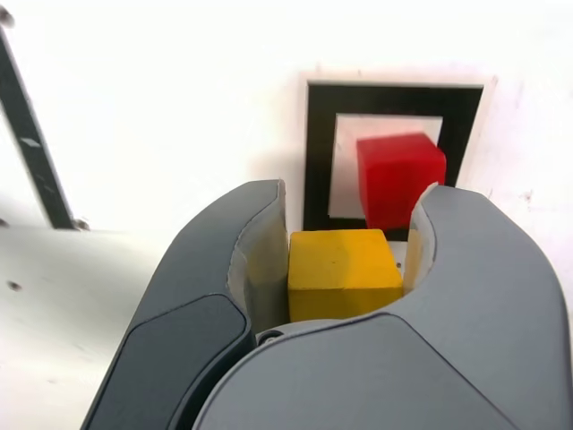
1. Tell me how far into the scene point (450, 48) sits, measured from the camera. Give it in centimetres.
18.2 cm.
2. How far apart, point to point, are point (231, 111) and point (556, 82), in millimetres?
179 mm.
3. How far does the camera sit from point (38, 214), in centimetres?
25.2 cm.
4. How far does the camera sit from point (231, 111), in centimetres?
20.6 cm.
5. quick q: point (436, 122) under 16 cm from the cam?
Nope.
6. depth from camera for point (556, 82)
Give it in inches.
7.3 in.
